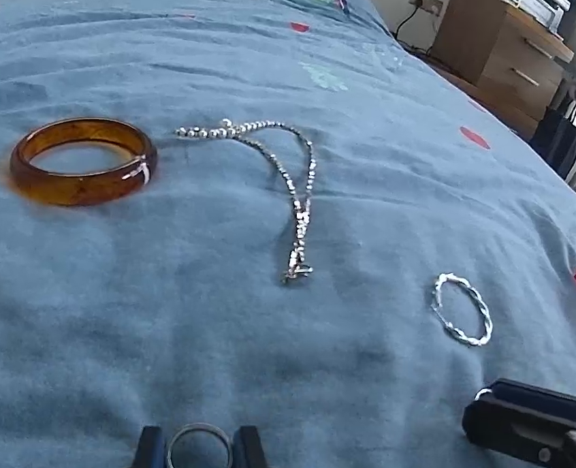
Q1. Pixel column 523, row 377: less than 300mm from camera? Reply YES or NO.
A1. YES.

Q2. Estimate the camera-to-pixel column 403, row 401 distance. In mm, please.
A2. 143mm.

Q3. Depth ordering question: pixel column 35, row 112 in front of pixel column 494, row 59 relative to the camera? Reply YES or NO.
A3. YES.

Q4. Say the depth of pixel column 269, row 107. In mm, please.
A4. 298mm.

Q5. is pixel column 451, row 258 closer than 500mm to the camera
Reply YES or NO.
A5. YES.

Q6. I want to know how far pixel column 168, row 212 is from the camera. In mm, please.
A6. 179mm.

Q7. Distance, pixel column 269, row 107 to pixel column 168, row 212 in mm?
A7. 150mm.

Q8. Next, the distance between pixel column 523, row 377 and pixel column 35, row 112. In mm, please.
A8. 306mm.

